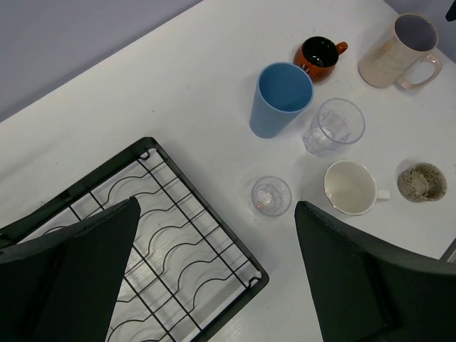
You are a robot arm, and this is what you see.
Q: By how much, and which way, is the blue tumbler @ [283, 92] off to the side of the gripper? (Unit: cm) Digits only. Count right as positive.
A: 9.9
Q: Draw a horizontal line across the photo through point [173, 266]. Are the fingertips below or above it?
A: above
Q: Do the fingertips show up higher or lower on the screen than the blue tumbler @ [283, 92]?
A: lower
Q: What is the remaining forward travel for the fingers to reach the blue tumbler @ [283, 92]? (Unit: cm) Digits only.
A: 32.8
